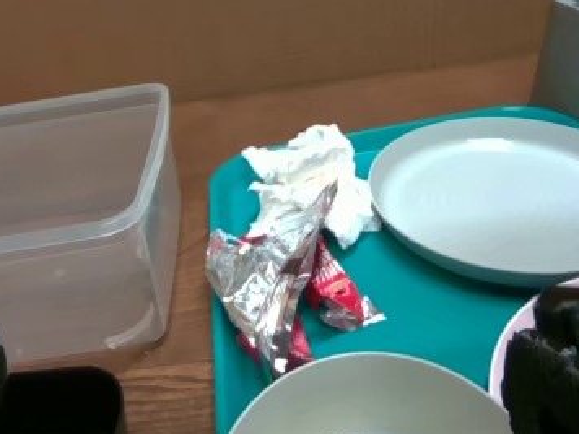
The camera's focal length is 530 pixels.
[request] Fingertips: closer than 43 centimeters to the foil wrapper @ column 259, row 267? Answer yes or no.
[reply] yes
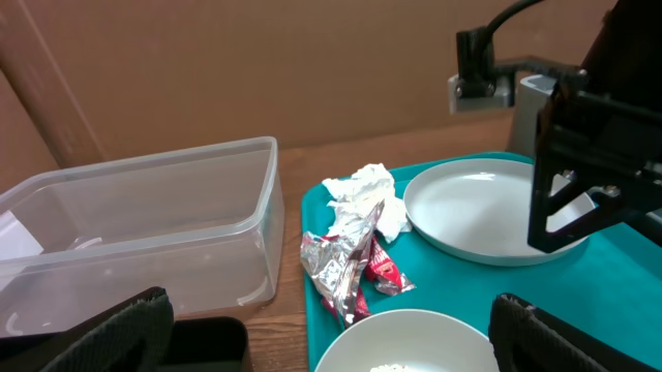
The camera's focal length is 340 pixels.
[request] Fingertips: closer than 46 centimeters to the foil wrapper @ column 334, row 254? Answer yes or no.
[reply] yes
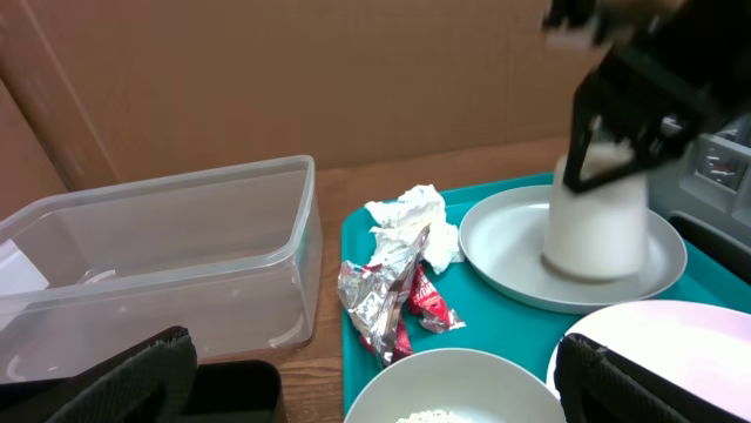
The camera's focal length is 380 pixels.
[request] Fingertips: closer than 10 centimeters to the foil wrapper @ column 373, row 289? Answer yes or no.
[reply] no
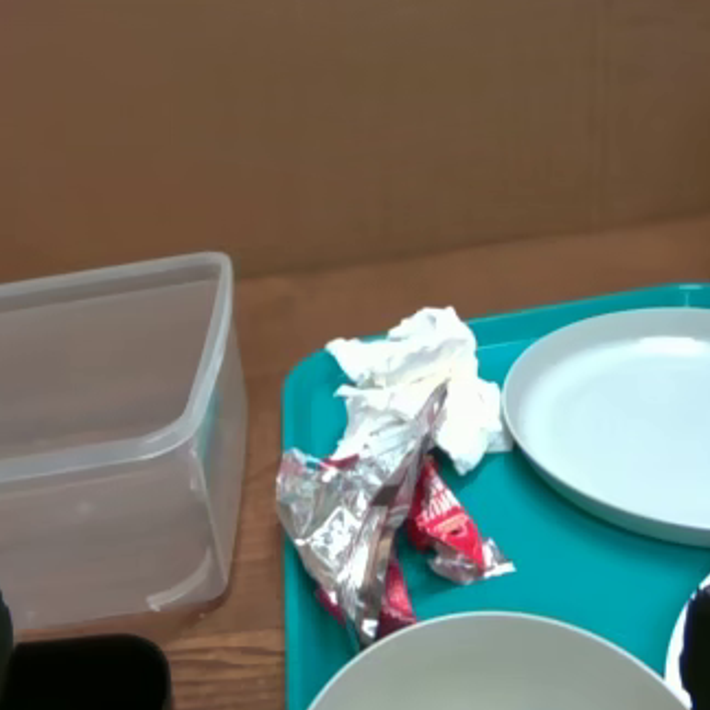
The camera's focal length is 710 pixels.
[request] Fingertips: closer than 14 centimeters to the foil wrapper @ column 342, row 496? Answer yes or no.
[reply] no
